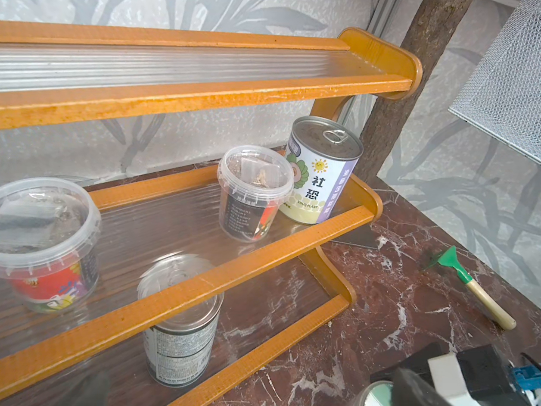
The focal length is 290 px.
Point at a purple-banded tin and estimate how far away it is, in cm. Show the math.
Position in the image: (321, 176)
Edges: (287, 216), (335, 123)
Size in pixels = √((335 - 287)² + (216 - 123)²) = 105 px
Actual size ≈ 10.9 cm
Depth = focal length × actual size / size in pixels = 290 × 10.9 / 105 = 30.1 cm
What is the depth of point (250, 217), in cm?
26.2
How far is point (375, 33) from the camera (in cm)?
70.3
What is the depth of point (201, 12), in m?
0.482
